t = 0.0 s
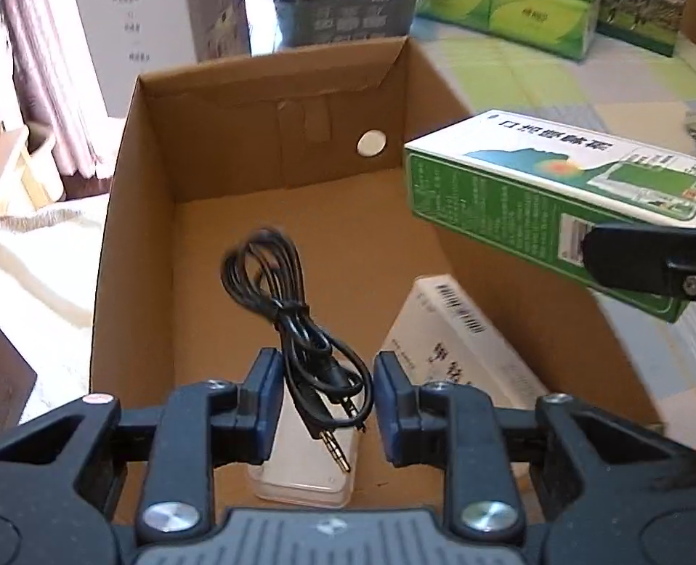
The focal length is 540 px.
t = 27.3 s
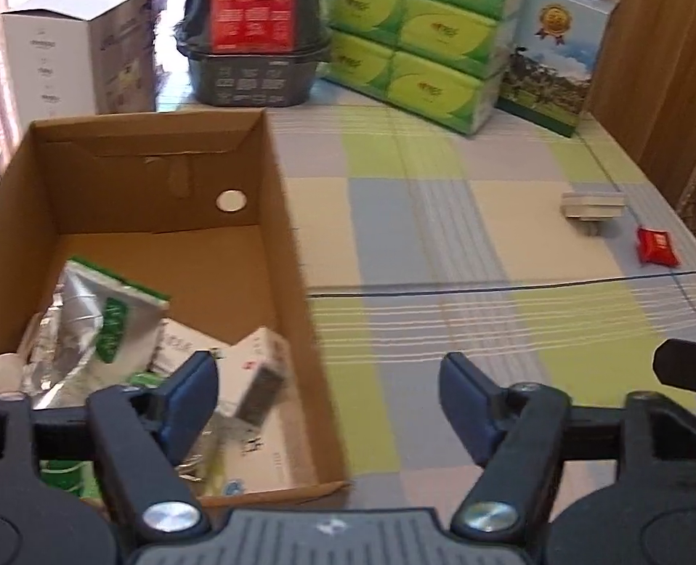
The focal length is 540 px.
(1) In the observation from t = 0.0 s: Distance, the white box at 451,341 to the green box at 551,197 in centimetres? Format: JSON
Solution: {"answer_cm": 13.8}
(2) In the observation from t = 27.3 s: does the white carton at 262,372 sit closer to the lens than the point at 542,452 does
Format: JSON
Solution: {"answer": false}
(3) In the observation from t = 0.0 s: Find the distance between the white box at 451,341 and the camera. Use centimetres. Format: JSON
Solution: {"answer_cm": 27.9}
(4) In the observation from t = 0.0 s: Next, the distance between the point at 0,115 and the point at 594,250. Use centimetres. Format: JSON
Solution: {"answer_cm": 149.2}
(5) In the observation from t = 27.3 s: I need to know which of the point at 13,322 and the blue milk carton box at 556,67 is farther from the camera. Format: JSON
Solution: {"answer": "blue milk carton box at 556,67"}
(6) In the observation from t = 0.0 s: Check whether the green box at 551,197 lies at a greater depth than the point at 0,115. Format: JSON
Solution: {"answer": false}
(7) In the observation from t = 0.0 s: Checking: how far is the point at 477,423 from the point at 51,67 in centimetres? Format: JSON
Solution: {"answer_cm": 166.8}
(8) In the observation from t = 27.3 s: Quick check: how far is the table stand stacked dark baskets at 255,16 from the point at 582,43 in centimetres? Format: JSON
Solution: {"answer_cm": 43.8}
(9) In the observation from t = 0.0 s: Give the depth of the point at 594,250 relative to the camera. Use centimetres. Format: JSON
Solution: {"answer_cm": 13.9}
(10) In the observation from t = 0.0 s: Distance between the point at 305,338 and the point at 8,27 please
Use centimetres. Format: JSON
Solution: {"answer_cm": 158.1}
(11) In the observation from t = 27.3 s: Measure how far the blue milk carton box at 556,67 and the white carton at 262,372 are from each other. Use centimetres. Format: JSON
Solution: {"answer_cm": 61.7}
